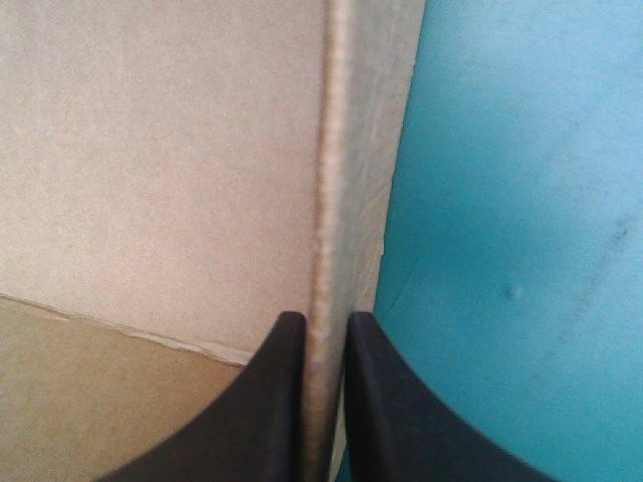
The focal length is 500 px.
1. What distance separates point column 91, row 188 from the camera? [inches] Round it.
about 8 in
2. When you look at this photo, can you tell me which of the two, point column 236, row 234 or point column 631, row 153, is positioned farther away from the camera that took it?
point column 236, row 234
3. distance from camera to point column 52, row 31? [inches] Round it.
about 7 in
